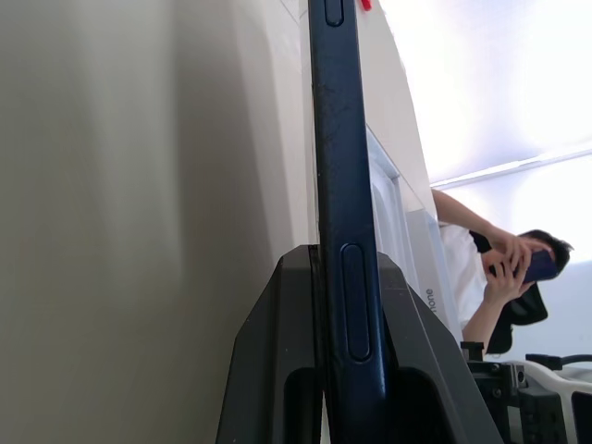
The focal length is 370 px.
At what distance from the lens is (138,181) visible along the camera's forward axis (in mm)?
100

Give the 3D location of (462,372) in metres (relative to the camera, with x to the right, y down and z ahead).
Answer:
(0.029, 0.026, 0.063)

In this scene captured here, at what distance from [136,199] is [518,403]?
0.233 metres

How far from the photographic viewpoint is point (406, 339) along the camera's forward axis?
0.213 feet

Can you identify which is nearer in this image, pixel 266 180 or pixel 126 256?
pixel 126 256

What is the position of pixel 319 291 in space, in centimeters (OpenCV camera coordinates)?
(0.4, 1.3, 7.0)

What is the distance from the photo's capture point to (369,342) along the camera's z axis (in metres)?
0.060

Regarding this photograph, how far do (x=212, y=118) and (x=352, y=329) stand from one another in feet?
0.349

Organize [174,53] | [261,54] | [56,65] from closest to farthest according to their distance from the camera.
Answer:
[56,65] → [174,53] → [261,54]

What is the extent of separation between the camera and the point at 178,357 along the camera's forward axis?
95mm

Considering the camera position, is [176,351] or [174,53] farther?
[174,53]

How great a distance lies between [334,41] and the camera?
0.245 ft

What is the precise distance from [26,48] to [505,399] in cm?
27.0

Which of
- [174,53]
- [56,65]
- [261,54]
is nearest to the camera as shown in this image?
[56,65]

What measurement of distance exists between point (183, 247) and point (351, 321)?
0.210 feet

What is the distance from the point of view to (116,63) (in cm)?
10.4

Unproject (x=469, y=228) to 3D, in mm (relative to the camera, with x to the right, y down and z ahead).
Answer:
(444, 11, 937)

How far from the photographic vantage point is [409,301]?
74 mm

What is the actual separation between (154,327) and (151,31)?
3.80 inches

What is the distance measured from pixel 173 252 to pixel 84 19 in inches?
2.68

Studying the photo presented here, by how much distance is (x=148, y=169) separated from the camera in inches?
4.09

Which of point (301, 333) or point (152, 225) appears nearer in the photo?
point (301, 333)

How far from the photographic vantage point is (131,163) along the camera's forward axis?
9.9cm
